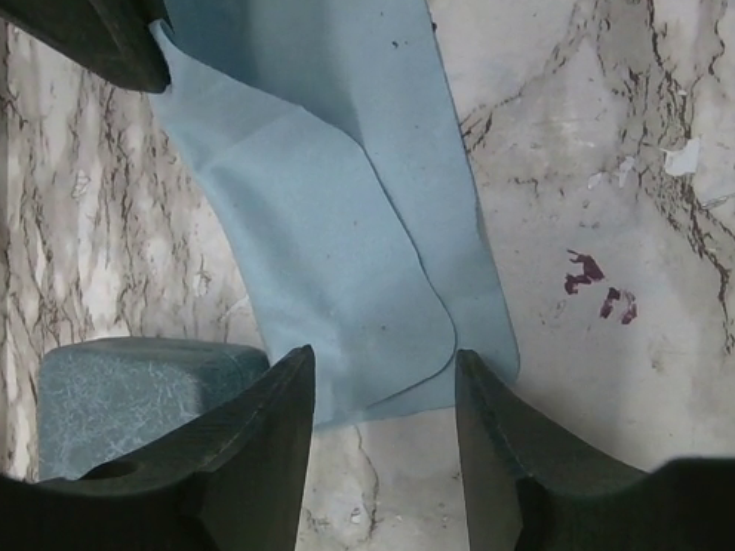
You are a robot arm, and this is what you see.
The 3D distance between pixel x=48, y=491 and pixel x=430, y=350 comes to 12.0 cm.
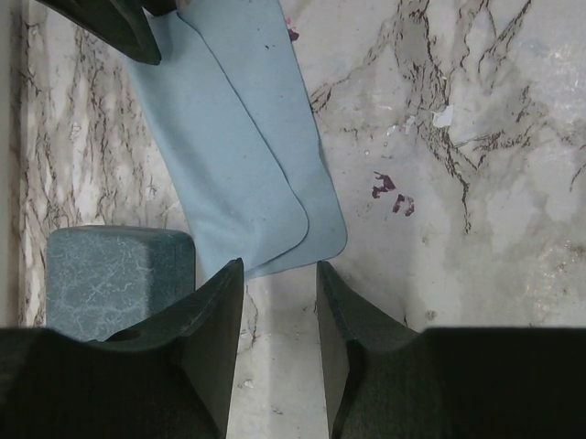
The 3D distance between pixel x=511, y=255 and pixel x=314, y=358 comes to 9.0 cm.
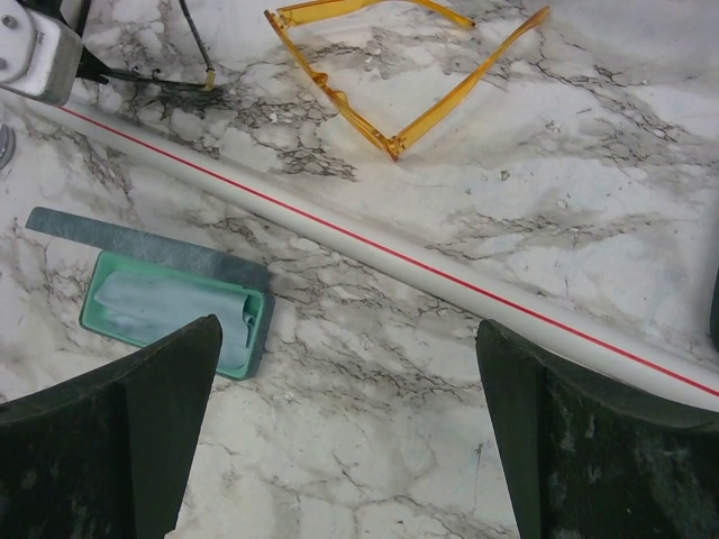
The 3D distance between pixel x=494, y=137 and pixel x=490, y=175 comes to 2.7 cm.
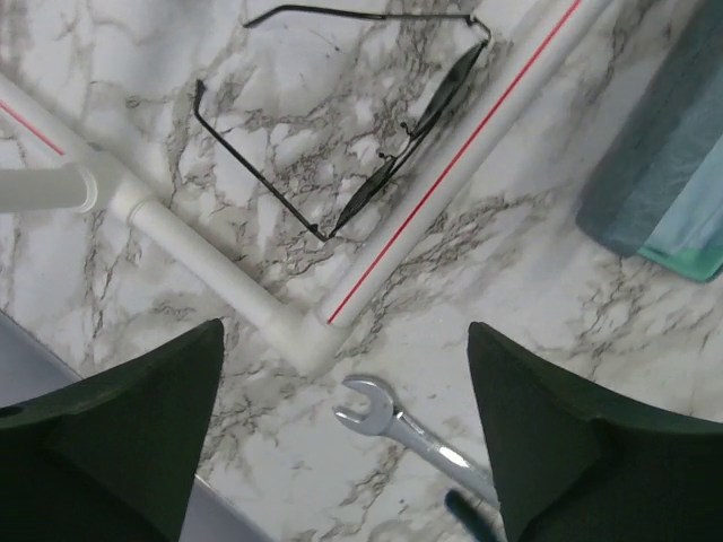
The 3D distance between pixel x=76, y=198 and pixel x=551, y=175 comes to 30.5 cm.
